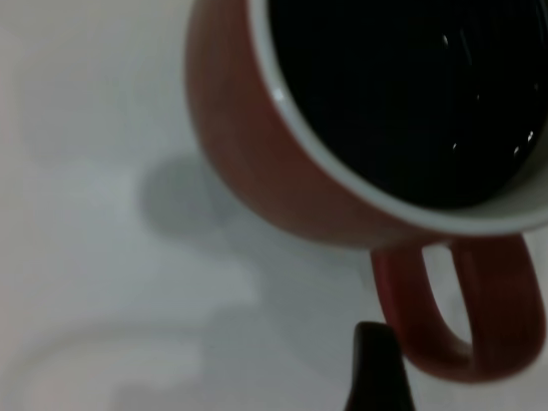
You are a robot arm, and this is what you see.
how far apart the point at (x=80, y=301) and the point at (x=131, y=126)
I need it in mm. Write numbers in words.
fifty-five millimetres
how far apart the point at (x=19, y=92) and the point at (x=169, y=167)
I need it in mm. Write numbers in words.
forty-eight millimetres
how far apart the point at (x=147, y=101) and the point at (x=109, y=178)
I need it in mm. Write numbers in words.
twenty-six millimetres
